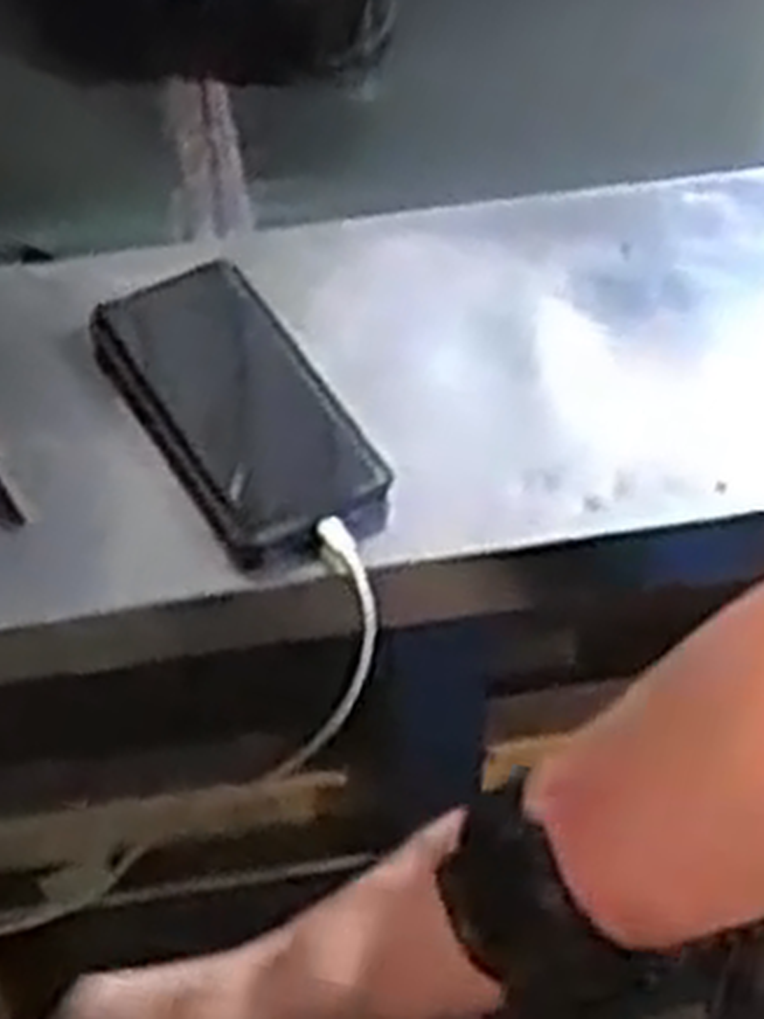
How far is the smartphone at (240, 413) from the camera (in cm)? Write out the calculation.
Edge pixels: (179, 273), (360, 538)
Real span across the line of sight: about 14.6 cm
Apparent span = sqrt((360 - 179)^2 + (538 - 273)^2) = 321 px
Focal length: about 1850 px
Distance = focal length * real span / apparent span = 1850 * 14.6 / 321 = 84.1 cm
